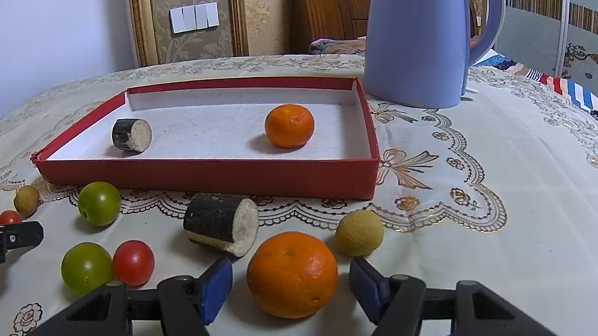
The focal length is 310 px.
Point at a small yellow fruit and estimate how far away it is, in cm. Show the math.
Position in the image: (360, 231)
Opposite edges: (335, 232), (383, 232)
Size in pixels = 383 - 335 = 48 px
Physical size ≈ 2.8 cm
Depth = focal length * physical size / size in pixels = 310 * 2.8 / 48 = 18.1 cm
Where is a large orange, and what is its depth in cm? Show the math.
Position in the image: (293, 270)
Opposite edges: (252, 295), (333, 254)
Size in pixels = sqrt((333 - 252)^2 + (295 - 254)^2) = 91 px
Physical size ≈ 4.3 cm
Depth = focal length * physical size / size in pixels = 310 * 4.3 / 91 = 14.6 cm
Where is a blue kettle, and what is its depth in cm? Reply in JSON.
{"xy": [420, 52], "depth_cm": 34.6}
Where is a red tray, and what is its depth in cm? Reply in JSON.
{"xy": [209, 144], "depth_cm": 30.2}
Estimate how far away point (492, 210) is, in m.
0.202
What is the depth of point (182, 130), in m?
0.336
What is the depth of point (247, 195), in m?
0.231
